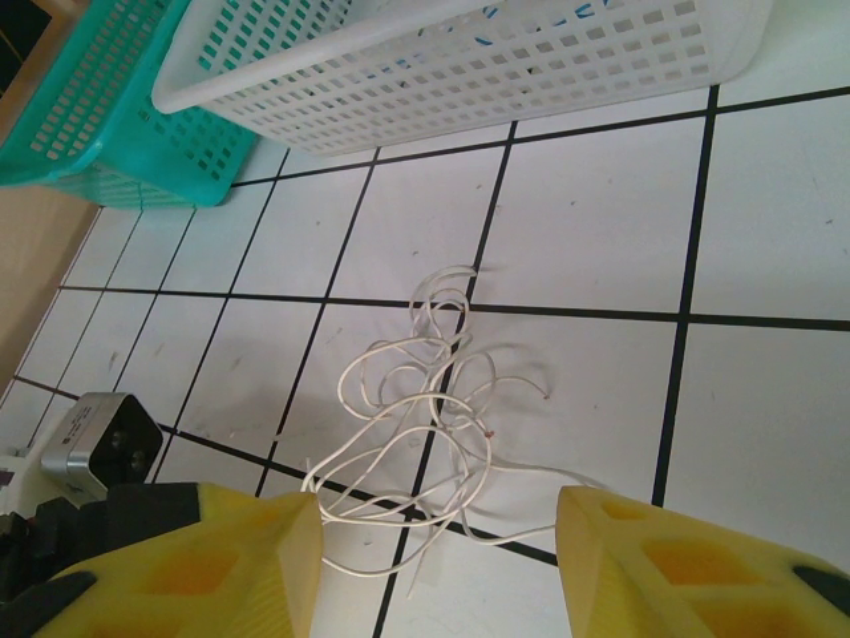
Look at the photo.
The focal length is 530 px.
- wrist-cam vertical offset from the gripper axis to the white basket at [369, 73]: 6.8 cm up
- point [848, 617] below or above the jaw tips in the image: below
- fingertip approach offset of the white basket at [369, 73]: 20.7 cm
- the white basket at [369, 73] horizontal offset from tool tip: 2.9 cm left
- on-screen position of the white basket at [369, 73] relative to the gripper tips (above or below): above
